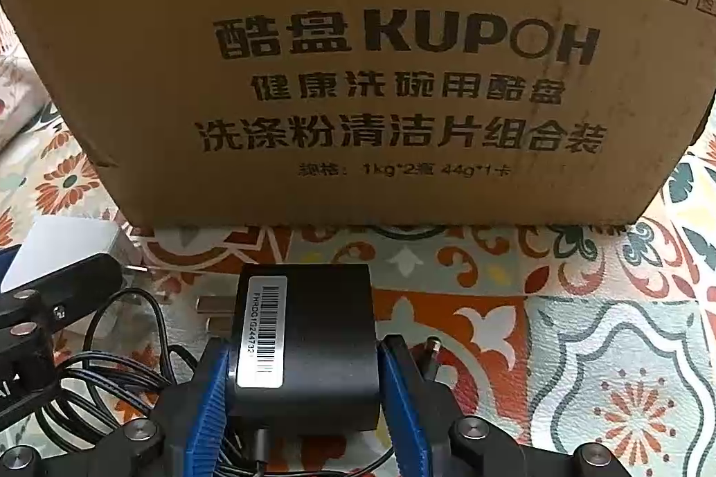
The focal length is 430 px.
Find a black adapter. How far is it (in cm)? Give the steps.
Pixel: (302, 363)
Endpoints: (233, 350), (376, 350)
Apparent span = 376 − 233 = 143 px
Actual span ≈ 3.8 cm
Depth = focal length × actual span / apparent span = 430 × 3.8 / 143 = 11.4 cm
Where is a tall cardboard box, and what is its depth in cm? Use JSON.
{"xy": [352, 3], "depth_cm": 9.3}
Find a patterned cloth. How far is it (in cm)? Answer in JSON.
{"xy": [541, 313], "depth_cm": 13.8}
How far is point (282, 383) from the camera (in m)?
0.104
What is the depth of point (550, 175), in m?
0.134
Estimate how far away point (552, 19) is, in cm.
8.7
